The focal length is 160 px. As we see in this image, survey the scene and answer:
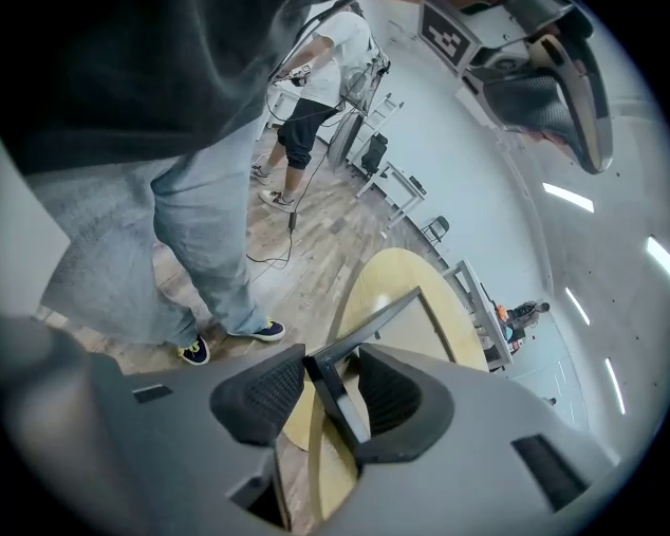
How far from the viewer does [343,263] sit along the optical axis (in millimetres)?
1385

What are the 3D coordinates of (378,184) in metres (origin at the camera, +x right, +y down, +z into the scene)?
(1.078, -2.042, 3.579)

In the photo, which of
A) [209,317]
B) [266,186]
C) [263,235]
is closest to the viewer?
[209,317]

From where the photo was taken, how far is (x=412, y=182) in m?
2.171

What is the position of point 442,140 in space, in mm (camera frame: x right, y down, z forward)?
(2440, -2882, 2630)

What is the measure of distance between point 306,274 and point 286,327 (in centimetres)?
39.0

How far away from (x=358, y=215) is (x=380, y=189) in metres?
2.126

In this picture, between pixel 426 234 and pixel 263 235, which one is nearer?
pixel 263 235

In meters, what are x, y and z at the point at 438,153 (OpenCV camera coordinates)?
(2.383, -2.618, 2.840)

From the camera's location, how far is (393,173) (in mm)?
2100

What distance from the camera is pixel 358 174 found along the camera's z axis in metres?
3.341

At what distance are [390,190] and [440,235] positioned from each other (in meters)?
1.764

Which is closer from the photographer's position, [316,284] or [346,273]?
[316,284]

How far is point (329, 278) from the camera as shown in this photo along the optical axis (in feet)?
3.906

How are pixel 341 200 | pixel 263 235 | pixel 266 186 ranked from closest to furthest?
1. pixel 263 235
2. pixel 266 186
3. pixel 341 200

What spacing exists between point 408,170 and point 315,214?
3227 mm

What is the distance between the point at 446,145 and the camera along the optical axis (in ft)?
8.717

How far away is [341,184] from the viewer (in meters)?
2.350

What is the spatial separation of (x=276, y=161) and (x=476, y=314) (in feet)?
5.869

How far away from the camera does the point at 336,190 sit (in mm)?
2087

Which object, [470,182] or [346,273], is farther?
[470,182]

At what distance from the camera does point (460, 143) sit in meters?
2.496

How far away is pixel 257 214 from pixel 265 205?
0.133 m
